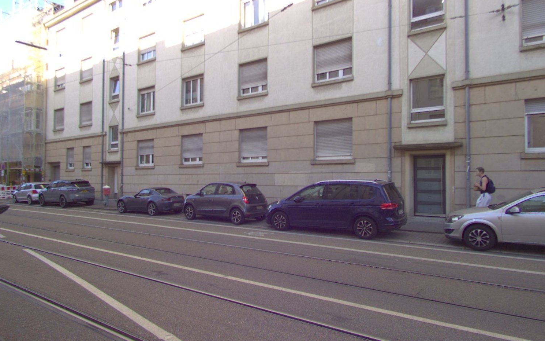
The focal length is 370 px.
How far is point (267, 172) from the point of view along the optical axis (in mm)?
17135

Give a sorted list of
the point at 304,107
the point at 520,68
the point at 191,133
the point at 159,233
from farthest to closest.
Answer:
the point at 191,133 → the point at 304,107 → the point at 520,68 → the point at 159,233

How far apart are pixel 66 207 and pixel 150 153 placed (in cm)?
573

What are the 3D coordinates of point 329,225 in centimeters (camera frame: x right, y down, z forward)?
(169, 160, 1115)

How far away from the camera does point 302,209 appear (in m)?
11.6

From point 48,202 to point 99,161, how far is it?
4.74 meters

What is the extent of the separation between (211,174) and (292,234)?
8781 mm

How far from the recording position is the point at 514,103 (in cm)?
1221

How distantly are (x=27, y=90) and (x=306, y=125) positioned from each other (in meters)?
25.1

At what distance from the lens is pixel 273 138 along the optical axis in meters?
17.0

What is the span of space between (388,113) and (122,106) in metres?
17.1

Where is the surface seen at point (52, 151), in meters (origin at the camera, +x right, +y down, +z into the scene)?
(-18.20, -1.51, 28.69)

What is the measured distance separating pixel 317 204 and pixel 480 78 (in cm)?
675

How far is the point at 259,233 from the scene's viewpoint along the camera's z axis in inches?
440

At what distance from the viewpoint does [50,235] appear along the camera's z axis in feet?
30.9

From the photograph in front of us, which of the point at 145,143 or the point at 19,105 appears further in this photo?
the point at 19,105

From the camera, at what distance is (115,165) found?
23.8 meters

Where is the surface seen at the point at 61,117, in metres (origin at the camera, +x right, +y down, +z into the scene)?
(-17.27, -4.25, 28.41)

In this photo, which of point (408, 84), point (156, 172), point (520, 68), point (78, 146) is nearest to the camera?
point (520, 68)

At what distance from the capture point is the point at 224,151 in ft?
60.9

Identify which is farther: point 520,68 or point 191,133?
point 191,133

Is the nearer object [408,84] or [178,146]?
[408,84]

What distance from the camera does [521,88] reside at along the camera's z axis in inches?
478
